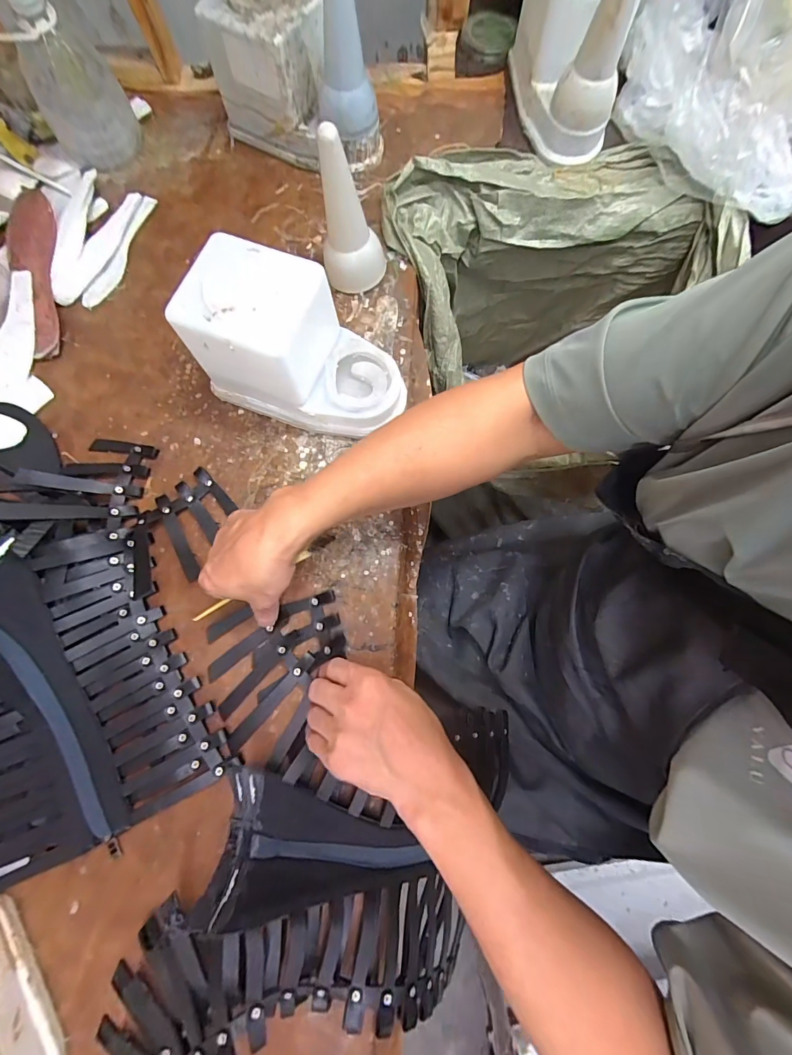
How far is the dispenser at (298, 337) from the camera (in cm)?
39.6
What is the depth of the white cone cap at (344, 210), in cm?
41.9
